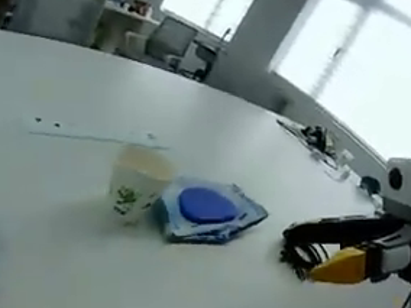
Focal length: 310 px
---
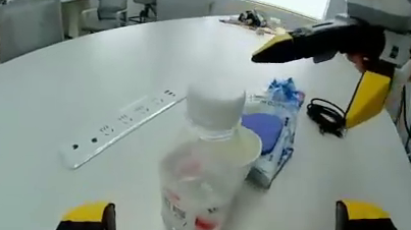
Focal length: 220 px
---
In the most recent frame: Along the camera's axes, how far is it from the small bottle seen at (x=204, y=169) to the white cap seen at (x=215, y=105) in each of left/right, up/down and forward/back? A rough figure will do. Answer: Right: 0.01 m, up: 0.04 m and back: 0.02 m
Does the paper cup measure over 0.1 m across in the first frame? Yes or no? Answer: No
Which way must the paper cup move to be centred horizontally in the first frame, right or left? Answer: Right
